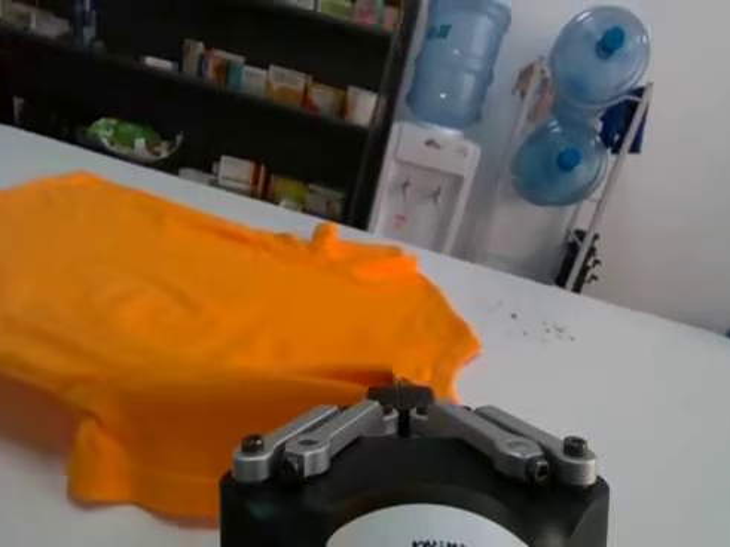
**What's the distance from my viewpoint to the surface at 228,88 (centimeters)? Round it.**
176 cm

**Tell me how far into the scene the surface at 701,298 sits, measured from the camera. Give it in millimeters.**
1929 mm

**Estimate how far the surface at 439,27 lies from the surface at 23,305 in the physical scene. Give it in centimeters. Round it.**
145 cm

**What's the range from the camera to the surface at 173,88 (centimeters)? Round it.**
200 cm

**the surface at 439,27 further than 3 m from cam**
no

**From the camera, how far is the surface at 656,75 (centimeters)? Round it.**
169 cm

